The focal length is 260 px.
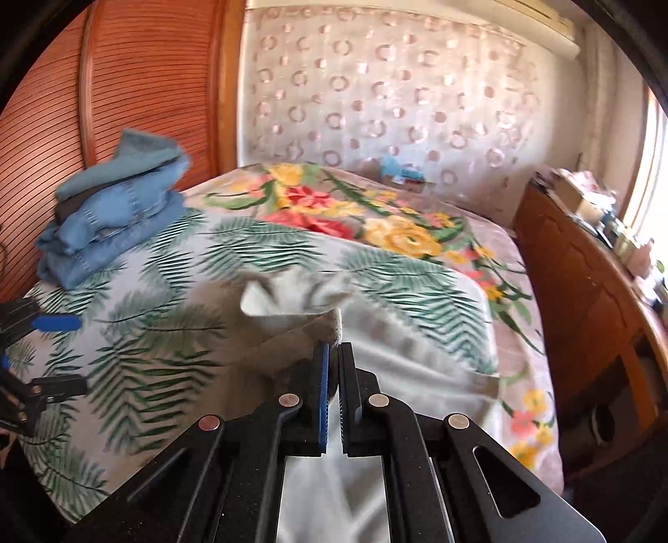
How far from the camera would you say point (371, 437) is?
64 mm

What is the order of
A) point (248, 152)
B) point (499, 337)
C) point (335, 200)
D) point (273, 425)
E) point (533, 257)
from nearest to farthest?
1. point (273, 425)
2. point (499, 337)
3. point (335, 200)
4. point (533, 257)
5. point (248, 152)

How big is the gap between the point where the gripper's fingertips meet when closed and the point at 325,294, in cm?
13.5

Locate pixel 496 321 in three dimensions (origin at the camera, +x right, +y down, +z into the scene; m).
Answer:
(0.480, 0.099, 0.634)

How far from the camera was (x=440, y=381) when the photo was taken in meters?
0.201

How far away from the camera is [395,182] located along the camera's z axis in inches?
64.93

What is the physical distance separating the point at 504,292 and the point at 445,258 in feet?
0.827

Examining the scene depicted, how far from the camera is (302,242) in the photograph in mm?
354

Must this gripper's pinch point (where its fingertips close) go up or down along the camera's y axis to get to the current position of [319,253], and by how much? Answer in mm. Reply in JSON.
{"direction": "up", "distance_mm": 81}

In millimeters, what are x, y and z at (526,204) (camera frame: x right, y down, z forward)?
(1473, -626, 1460)

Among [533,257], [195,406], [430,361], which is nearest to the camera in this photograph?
[195,406]

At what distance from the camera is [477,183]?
1.600 m

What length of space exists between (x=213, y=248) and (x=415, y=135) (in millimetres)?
1836

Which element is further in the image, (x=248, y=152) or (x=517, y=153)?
(x=248, y=152)

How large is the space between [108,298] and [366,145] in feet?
6.374

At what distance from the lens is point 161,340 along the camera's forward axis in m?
0.203

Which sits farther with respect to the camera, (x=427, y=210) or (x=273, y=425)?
(x=427, y=210)

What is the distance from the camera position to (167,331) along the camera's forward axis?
21.2cm

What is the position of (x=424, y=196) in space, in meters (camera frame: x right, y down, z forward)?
(0.513, -0.492, 1.279)

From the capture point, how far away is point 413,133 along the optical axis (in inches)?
62.67

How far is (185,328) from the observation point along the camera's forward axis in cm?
21.9

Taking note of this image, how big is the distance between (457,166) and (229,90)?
6.144 feet

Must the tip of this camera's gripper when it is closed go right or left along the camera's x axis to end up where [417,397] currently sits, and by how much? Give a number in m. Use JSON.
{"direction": "right", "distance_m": 0.070}

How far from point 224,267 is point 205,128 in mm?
1120

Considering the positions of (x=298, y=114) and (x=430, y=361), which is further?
(x=298, y=114)

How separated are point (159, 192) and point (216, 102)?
3.524 ft

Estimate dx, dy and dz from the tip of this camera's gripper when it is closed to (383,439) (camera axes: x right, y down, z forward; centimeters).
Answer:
(1.4, 0.6, -6.7)
